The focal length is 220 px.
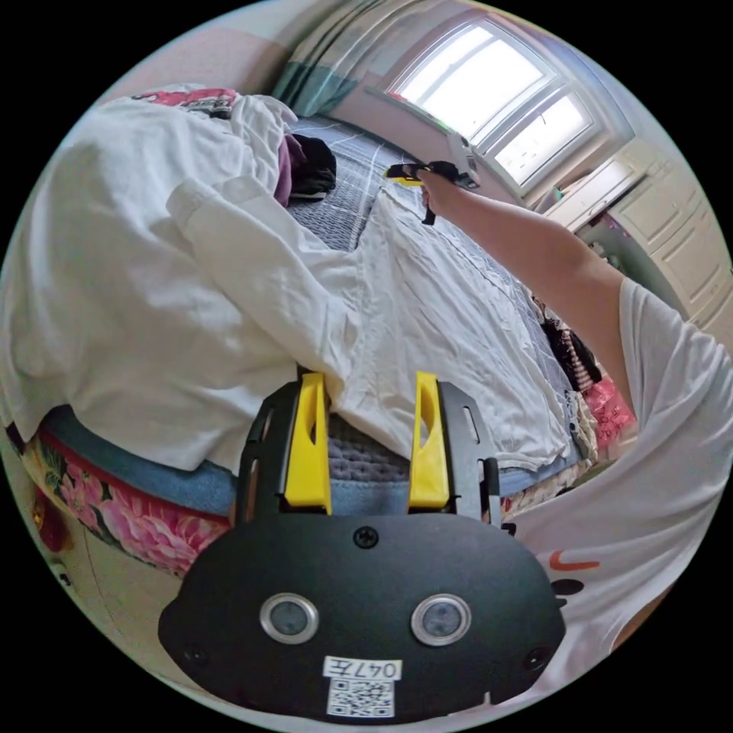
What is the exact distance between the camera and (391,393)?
0.233 m

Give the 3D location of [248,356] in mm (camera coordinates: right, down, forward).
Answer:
(-84, -11, 136)

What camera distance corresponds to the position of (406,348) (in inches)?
10.76

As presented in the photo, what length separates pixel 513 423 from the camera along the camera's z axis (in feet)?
1.136

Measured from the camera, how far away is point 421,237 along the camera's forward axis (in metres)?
0.485

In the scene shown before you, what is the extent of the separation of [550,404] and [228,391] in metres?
0.769

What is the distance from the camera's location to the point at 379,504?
0.174 meters

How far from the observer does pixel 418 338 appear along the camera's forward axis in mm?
293

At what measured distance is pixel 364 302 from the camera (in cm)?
26.7

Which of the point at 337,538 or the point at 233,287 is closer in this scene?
the point at 337,538

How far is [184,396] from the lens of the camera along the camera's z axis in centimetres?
11.0

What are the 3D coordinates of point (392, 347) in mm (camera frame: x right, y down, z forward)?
(28, -31, 260)

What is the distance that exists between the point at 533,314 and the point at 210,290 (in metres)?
1.193

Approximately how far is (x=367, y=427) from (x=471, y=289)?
1.614 ft

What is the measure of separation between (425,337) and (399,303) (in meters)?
0.062

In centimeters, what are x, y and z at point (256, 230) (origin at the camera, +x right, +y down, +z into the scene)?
(-7.0, -8.9, 10.6)

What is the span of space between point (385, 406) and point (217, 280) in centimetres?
18.6

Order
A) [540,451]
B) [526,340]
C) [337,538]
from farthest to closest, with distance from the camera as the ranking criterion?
[526,340], [540,451], [337,538]

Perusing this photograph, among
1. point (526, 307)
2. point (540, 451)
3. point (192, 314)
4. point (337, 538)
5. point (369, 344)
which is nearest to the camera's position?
point (337, 538)

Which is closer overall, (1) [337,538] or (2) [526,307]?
(1) [337,538]

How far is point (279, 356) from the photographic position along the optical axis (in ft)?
0.513

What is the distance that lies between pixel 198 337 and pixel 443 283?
1.480 ft

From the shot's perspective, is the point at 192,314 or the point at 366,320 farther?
the point at 366,320
